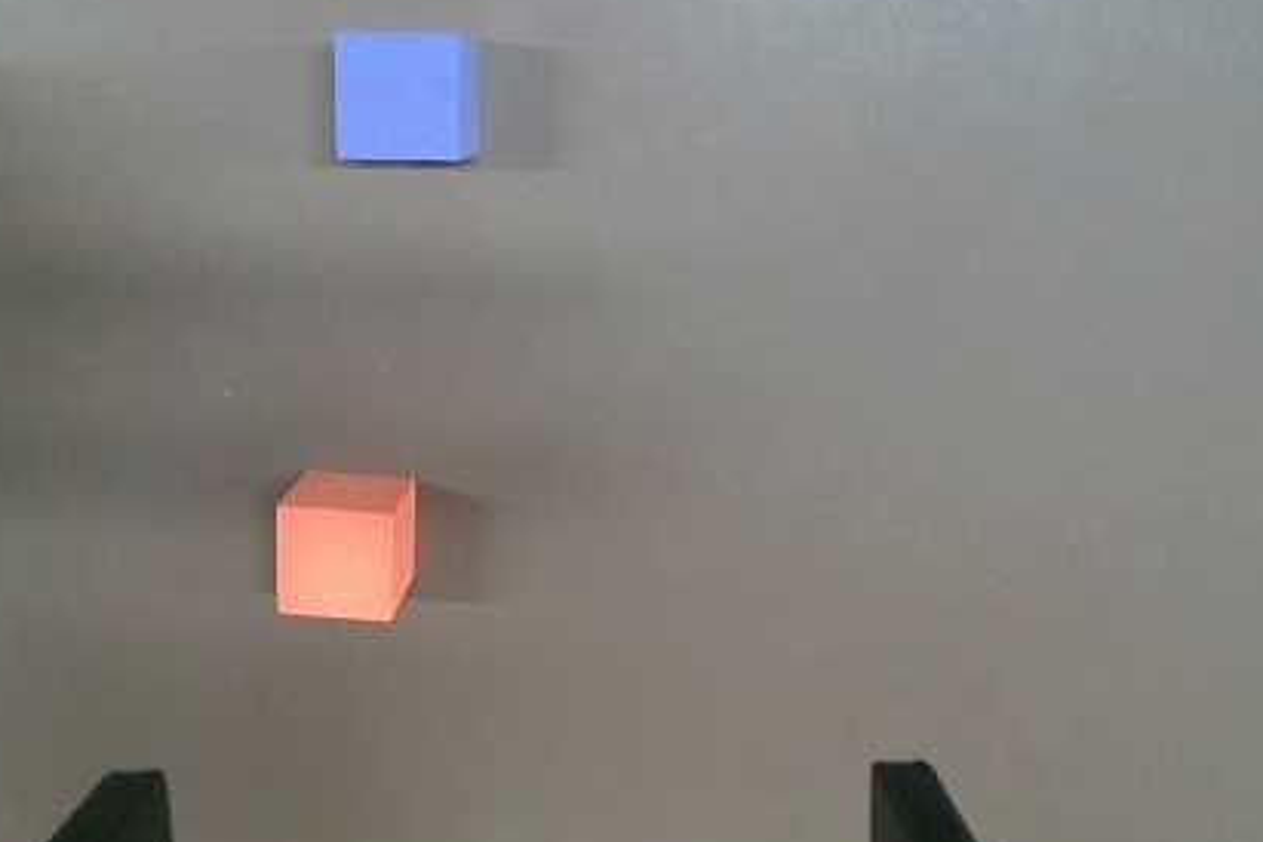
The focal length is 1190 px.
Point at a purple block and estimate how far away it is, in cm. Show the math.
Pixel: (404, 96)
Opposite edges: (333, 98), (480, 98)
Apparent span = 480 - 333 = 147 px
Actual span ≈ 7.0 cm
Depth = focal length · actual span / apparent span = 1190 · 7.0 / 147 = 56.7 cm
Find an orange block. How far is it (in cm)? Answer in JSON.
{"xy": [348, 548], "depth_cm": 61.7}
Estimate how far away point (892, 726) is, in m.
0.678
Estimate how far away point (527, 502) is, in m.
0.665
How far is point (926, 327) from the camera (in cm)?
62.7
